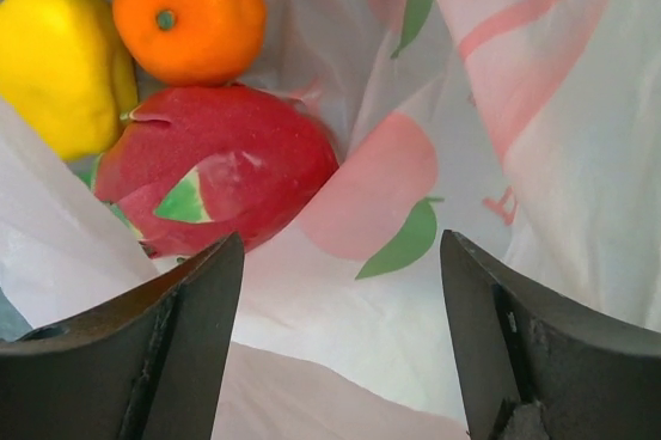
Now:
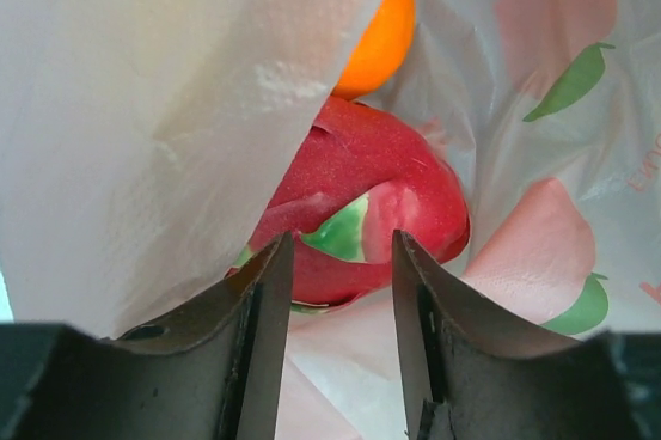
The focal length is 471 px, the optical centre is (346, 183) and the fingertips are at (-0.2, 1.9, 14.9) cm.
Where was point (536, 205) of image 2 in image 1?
[375, 142]
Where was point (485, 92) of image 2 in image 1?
[355, 39]
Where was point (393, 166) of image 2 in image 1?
[226, 138]
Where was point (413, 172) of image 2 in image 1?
[245, 139]
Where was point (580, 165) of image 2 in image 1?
[427, 95]
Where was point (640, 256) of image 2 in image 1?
[480, 173]
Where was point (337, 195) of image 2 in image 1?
[181, 171]
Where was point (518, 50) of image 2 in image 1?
out of view
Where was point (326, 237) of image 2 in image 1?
[170, 207]
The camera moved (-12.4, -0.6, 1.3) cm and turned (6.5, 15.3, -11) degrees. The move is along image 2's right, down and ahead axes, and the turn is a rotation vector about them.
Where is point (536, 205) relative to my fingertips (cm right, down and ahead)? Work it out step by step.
Match in image 1: (375, 142)
Lens distortion: small
With the camera's turn undone = (375, 142) rotated by (-6.5, -15.3, 11) degrees = (251, 189)
Disparity in x = 251 - 536 = -285 px
Pixels from centre = 251 - 346 = -95 px
Depth = (focal length * move right - pixels from centre * move ahead) / disparity = (471 * (-12.4) - (-95) * 1.3) / (-285) = (-5840.4 - (-123.5)) / (-285) = -5716.9 / (-285) = 20.1 cm
Right of the camera = (x - centre x) * depth / focal length = (536 - 346) * 20.1 / 471 = 8.1 cm
Down from the camera = (y - centre y) * depth / focal length = (205 - 183) * 20.1 / 471 = 0.9 cm
From the fingertips = (right, down, depth) - fingertips = (8.1, 0.9, 20.1) - (-0.2, 1.9, 14.9) = (8.3, -1.0, 5.2) cm
Would the fingertips close on that exact spot? no
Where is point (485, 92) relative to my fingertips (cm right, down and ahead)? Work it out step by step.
Match in image 1: (355, 39)
Lens distortion: small
With the camera's turn undone = (355, 39) rotated by (-6.5, -15.3, 11) degrees = (252, 85)
Disparity in x = 252 - 485 = -233 px
Pixels from centre = 252 - 346 = -94 px
Depth = (focal length * move right - pixels from centre * move ahead) / disparity = (471 * (-12.4) - (-94) * 1.3) / (-233) = (-5840.4 - (-122.2)) / (-233) = -5718.2 / (-233) = 24.5 cm
Right of the camera = (x - centre x) * depth / focal length = (485 - 346) * 24.5 / 471 = 7.2 cm
Down from the camera = (y - centre y) * depth / focal length = (92 - 183) * 24.5 / 471 = -4.7 cm
From the fingertips = (right, down, depth) - fingertips = (7.2, -4.7, 24.5) - (-0.2, 1.9, 14.9) = (7.4, -6.6, 9.6) cm
Would the fingertips close on that exact spot? no
